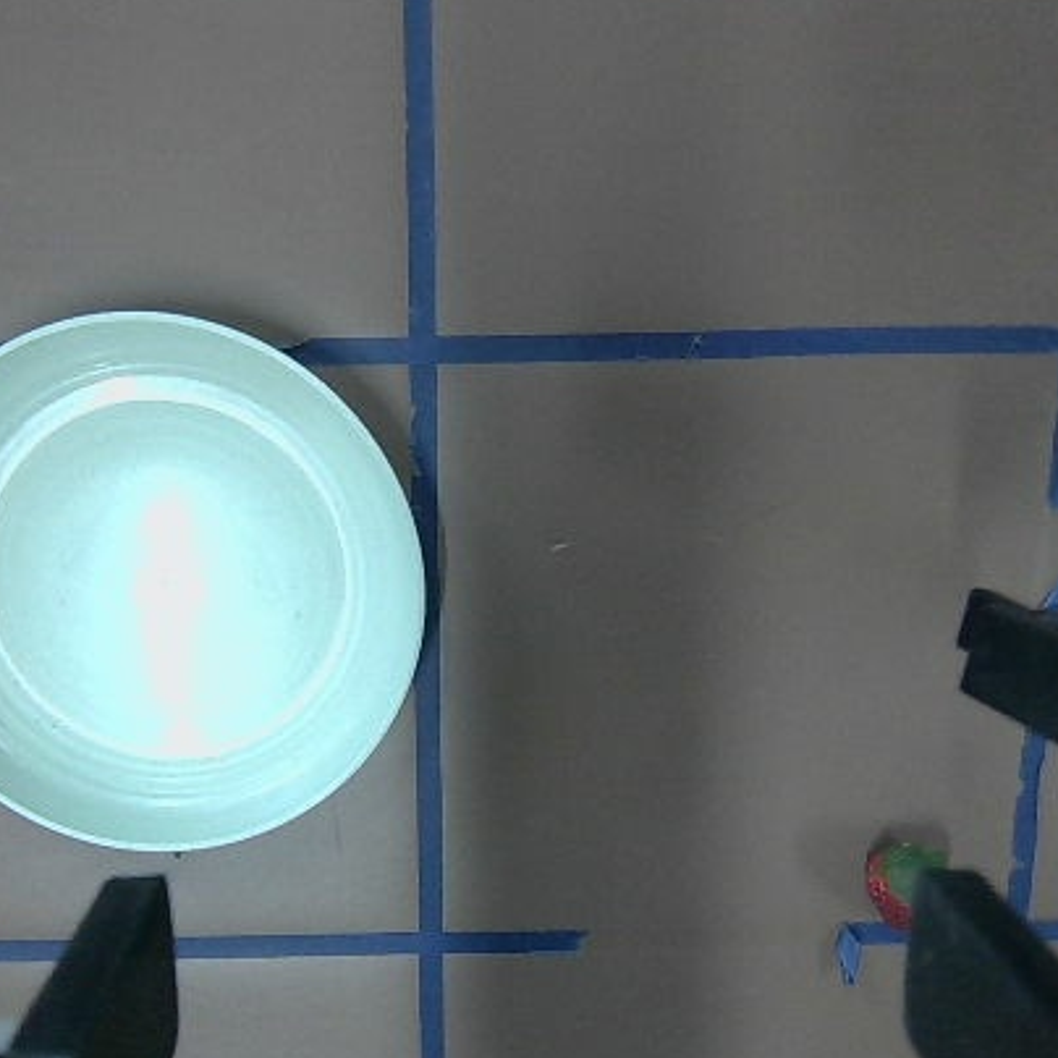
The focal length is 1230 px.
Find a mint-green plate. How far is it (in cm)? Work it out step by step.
Position in the image: (147, 559)
Opposite edges: (149, 312), (149, 849)
Size in the image = 849 - 312 = 537 px
True size ≈ 19.7 cm
Distance from the camera = focal length * true size / size in the image = 1230 * 19.7 / 537 = 45.1 cm
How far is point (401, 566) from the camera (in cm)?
44.7
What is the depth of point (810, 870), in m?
0.494
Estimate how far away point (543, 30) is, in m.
0.421
